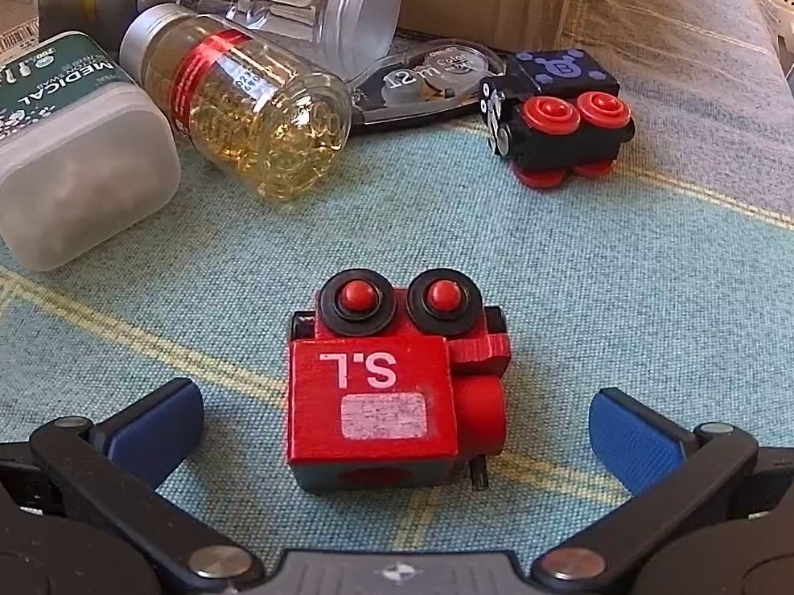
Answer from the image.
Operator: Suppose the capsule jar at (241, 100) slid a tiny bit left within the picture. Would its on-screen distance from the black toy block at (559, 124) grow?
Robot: yes
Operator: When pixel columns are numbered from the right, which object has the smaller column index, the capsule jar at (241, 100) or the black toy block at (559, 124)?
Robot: the black toy block
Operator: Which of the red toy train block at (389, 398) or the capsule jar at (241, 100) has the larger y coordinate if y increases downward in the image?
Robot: the red toy train block
